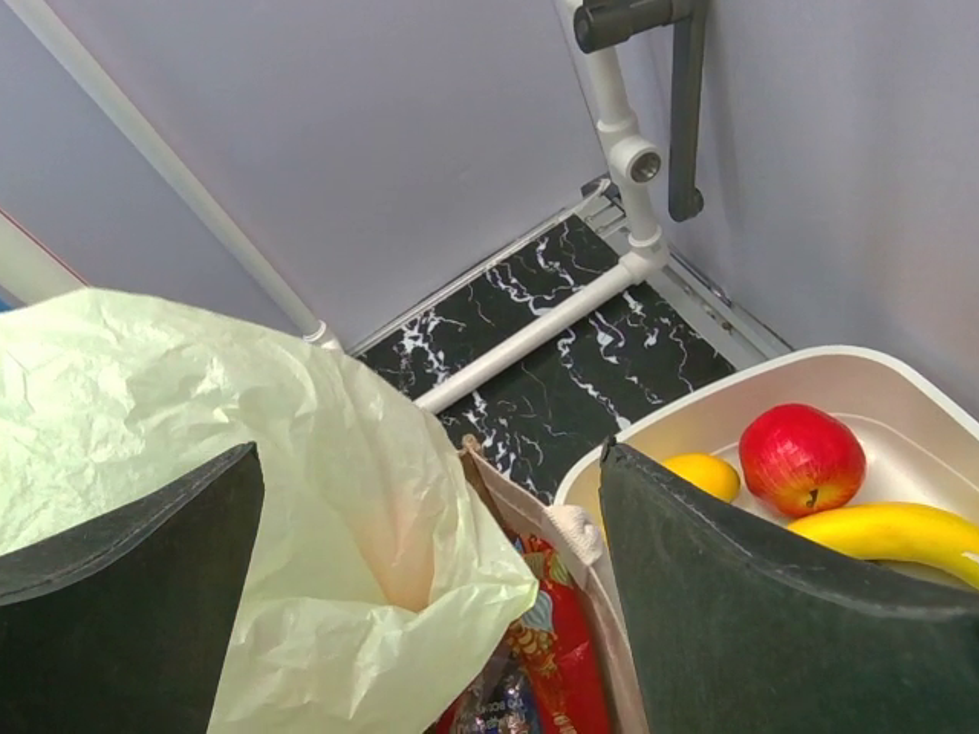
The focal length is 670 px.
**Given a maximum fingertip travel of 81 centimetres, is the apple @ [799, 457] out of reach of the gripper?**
No

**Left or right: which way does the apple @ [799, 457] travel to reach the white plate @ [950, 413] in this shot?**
right

